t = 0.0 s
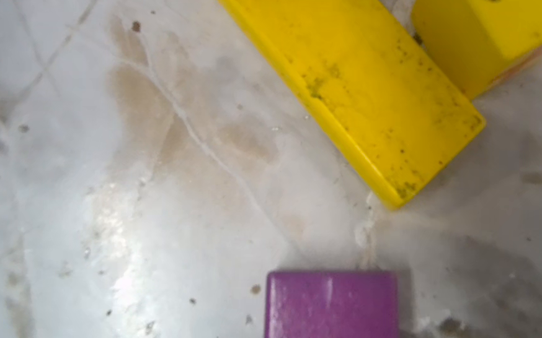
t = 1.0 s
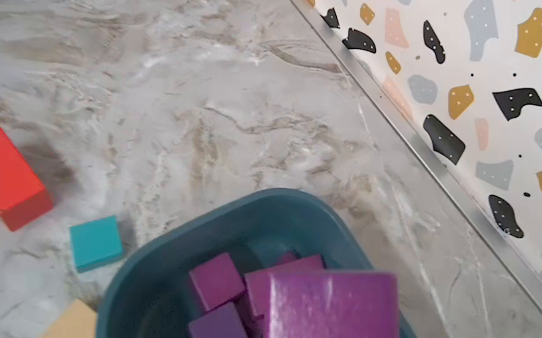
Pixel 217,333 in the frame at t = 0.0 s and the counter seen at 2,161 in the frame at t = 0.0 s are 7cm apart.
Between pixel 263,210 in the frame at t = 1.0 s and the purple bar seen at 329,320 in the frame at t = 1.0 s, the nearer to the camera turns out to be the purple bar seen at 329,320 in the frame at t = 1.0 s.
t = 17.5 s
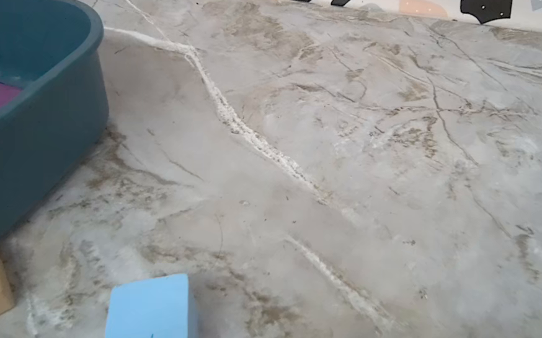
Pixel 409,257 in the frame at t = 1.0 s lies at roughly 37cm from the camera.
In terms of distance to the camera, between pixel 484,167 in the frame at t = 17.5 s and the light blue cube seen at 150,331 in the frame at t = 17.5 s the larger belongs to pixel 484,167 in the frame at t = 17.5 s.
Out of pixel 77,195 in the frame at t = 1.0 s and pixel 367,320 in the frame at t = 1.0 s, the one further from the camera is pixel 77,195 in the frame at t = 1.0 s.
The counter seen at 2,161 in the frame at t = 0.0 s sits 12cm from the camera.
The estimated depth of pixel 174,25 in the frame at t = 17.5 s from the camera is 39cm.
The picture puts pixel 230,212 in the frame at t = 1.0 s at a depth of 29cm.
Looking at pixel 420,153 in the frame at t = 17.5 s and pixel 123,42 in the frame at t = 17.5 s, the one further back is pixel 123,42 in the frame at t = 17.5 s.
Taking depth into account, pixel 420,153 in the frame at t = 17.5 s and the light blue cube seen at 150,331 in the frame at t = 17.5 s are 19cm apart.
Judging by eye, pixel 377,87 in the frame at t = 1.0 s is 49cm from the camera.
